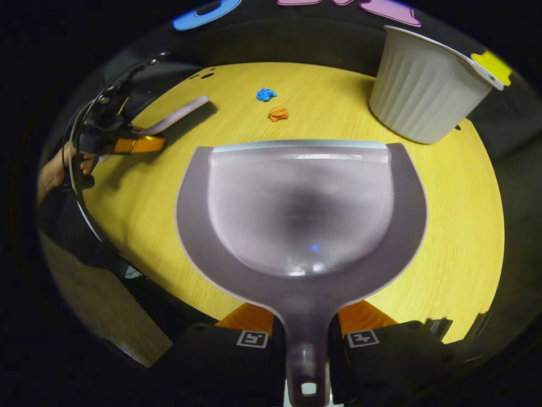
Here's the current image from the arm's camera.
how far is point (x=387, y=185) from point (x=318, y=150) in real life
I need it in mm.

approx. 76 mm

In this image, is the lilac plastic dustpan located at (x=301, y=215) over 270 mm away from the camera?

no

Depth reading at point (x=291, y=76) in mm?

approx. 389 mm

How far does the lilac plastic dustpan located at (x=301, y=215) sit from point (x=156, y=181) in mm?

approx. 299 mm

